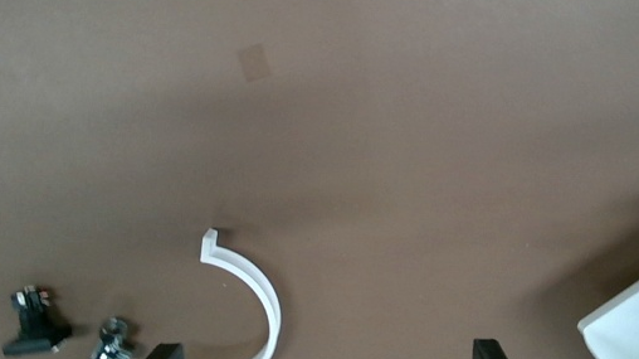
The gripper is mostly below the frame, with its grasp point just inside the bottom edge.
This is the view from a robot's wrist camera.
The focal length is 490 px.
(1) Straight-line distance, gripper fingertips to the metal nut?
A. 25.7 cm B. 15.4 cm C. 43.0 cm
Solution: C
